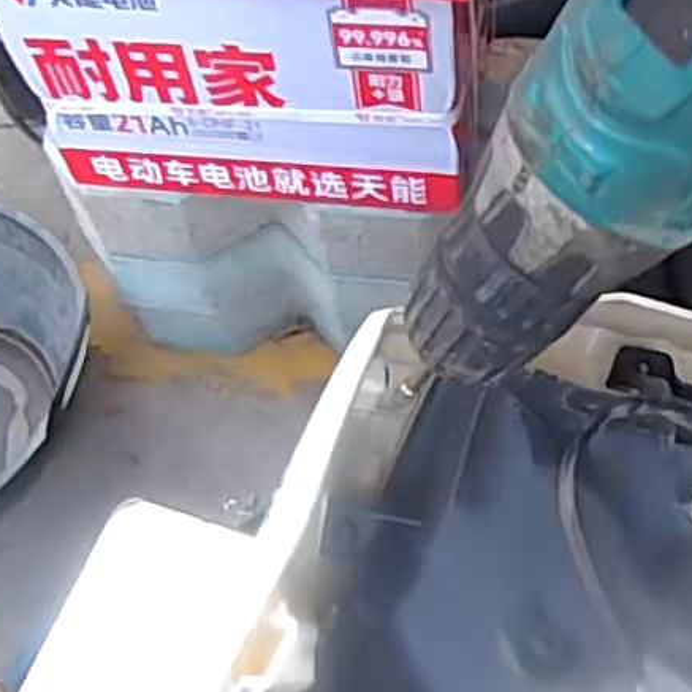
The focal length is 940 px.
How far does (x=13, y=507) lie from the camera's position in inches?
33.34

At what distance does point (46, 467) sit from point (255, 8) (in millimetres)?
477

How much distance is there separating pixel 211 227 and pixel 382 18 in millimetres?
274

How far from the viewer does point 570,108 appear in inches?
6.97

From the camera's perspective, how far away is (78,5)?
1.980ft

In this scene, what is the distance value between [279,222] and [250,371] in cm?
16.3

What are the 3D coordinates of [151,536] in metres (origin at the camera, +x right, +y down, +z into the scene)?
(-0.088, 0.085, 0.444)

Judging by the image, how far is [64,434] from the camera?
2.901 ft

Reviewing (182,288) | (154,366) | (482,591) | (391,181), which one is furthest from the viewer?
(154,366)

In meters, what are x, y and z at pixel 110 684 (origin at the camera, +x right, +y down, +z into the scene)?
(-0.099, 0.141, 0.421)

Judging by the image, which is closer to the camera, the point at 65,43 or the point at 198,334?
the point at 65,43

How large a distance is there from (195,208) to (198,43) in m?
0.165

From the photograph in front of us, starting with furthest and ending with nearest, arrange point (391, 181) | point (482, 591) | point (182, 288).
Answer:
point (182, 288) > point (391, 181) > point (482, 591)

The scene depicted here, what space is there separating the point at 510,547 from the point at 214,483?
59.5cm

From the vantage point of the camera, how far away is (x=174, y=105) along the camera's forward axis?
0.660m

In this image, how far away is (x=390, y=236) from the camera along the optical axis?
72.5cm

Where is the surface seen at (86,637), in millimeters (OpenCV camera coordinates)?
(-111, 124, 429)

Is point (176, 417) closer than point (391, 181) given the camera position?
No

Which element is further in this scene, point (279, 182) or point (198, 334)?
point (198, 334)

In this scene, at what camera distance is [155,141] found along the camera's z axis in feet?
2.284

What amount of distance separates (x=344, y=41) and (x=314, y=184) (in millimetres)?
141

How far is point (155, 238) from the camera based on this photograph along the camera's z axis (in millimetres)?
783

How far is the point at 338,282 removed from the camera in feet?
2.569
